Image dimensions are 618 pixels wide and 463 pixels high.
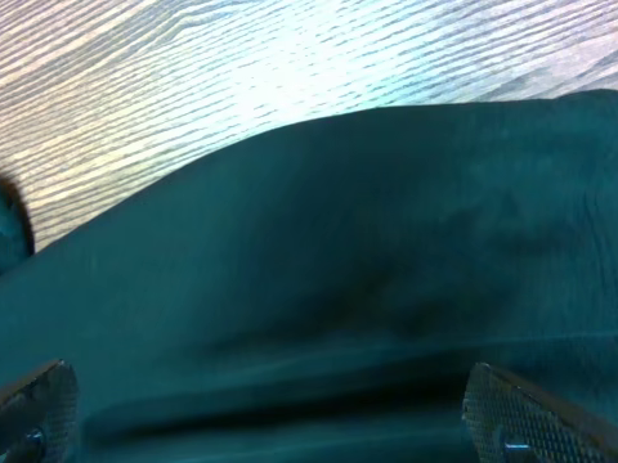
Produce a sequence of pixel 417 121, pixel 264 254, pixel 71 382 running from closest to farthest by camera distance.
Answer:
pixel 71 382 → pixel 417 121 → pixel 264 254

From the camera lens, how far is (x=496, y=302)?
0.678 ft

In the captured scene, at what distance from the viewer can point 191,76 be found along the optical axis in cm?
21.9

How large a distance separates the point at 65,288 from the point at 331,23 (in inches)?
7.81

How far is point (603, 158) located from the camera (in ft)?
0.649

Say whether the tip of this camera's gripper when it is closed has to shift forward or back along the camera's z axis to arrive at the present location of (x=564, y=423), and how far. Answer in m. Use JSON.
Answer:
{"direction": "back", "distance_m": 0.025}

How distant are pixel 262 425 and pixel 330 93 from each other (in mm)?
186

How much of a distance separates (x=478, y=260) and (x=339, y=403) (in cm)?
10.5

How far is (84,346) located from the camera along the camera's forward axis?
0.231m

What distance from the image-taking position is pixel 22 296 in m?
0.213

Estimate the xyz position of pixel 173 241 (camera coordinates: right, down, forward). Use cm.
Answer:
(-7.2, 0.5, 21.5)

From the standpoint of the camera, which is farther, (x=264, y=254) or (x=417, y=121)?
(x=264, y=254)

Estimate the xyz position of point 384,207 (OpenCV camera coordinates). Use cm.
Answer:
(3.7, -1.2, 21.2)

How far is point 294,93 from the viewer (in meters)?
0.217

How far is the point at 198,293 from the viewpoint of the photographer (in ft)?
0.738

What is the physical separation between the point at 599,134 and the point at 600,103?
1.3 centimetres

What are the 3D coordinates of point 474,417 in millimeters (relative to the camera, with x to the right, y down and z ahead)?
(37, 42, 97)

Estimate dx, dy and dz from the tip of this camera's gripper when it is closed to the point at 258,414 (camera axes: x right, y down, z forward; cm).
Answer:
(-2.0, 7.1, 14.3)

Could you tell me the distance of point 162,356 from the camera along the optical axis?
0.235m

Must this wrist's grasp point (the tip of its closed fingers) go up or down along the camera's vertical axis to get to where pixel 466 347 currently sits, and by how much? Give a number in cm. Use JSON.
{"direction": "down", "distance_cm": 2.4}

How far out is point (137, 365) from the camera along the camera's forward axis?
0.236 meters

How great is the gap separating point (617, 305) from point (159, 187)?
21.9 centimetres

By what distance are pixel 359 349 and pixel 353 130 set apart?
0.111m

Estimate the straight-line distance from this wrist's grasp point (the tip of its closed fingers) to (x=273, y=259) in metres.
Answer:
0.128

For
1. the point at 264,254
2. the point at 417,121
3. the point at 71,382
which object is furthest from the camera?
the point at 264,254

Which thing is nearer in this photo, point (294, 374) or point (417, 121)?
point (417, 121)

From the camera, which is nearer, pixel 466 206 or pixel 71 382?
pixel 71 382
